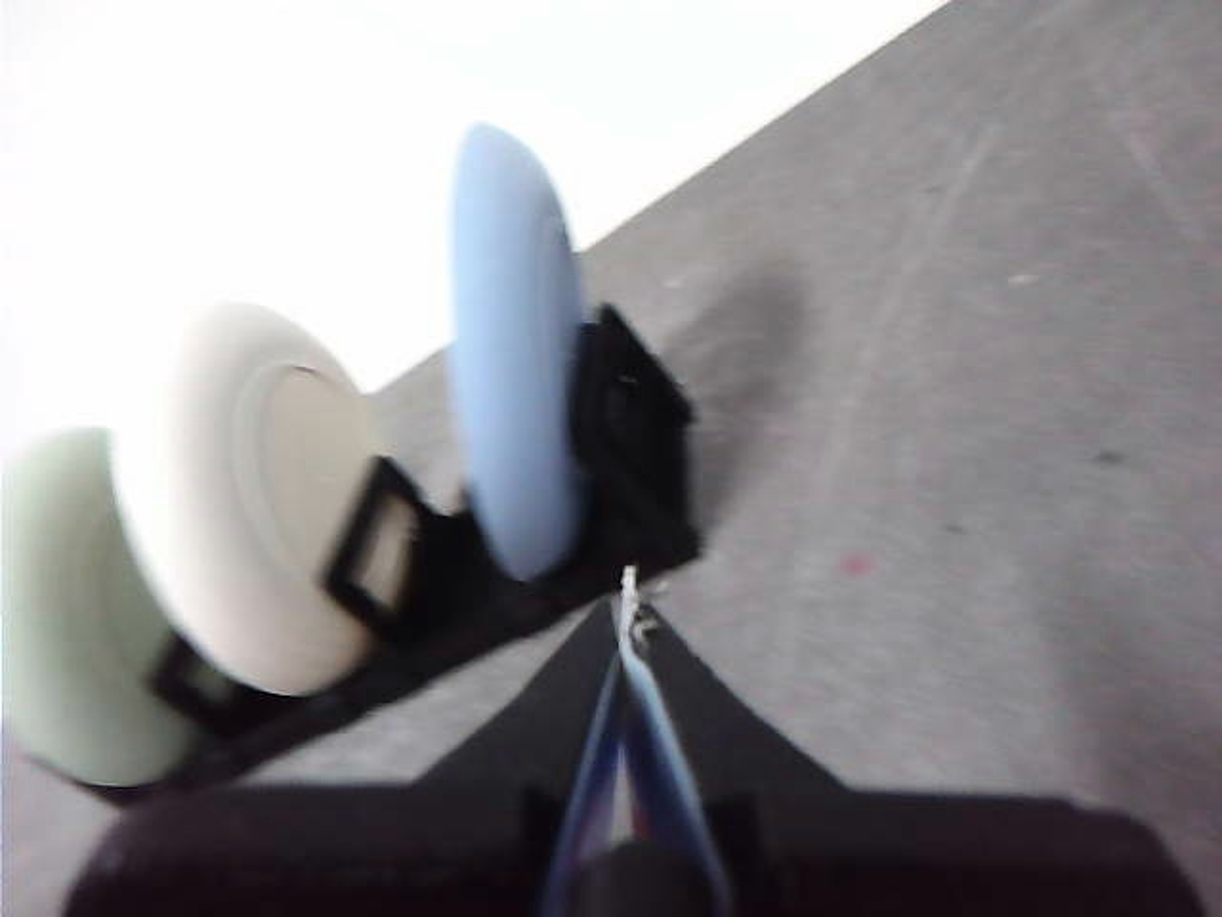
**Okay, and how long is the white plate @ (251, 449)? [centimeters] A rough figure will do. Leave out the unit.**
18

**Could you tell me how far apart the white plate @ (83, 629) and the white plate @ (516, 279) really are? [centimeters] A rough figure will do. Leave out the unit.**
30

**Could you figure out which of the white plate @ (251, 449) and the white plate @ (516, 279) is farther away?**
white plate @ (251, 449)

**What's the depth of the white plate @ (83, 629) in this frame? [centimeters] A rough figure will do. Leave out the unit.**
43

